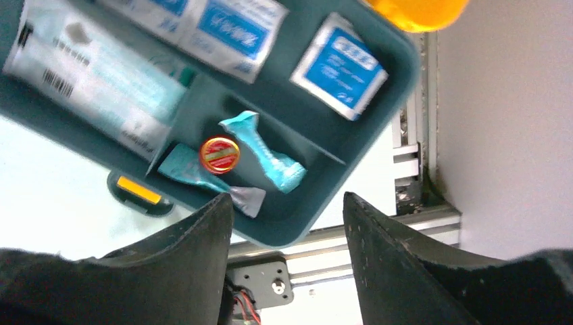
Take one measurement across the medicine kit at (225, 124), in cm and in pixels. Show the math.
Physical size: about 20.9 cm
Edges: (22, 124), (386, 124)
Apparent size = 386 - 22 = 364 px
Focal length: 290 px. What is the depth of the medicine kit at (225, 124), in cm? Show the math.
Distance = focal length * physical size / apparent size = 290 * 20.9 / 364 = 16.7 cm
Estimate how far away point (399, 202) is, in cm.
35.7
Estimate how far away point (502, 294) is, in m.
0.041
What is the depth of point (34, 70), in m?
0.173
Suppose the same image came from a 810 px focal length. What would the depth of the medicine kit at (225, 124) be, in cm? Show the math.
Distance = focal length * physical size / apparent size = 810 * 20.9 / 364 = 46.5 cm
